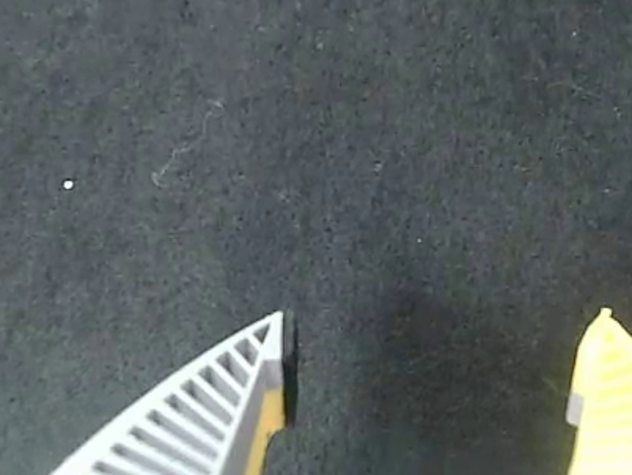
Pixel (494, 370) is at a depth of 14.6 cm.
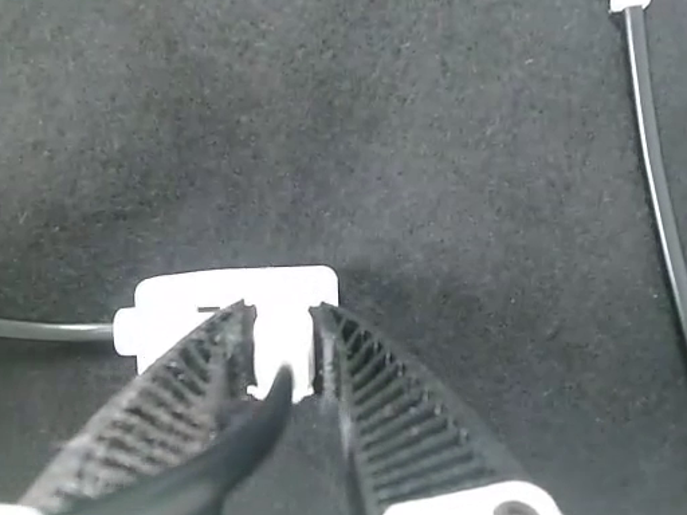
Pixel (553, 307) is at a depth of 15.3 cm.
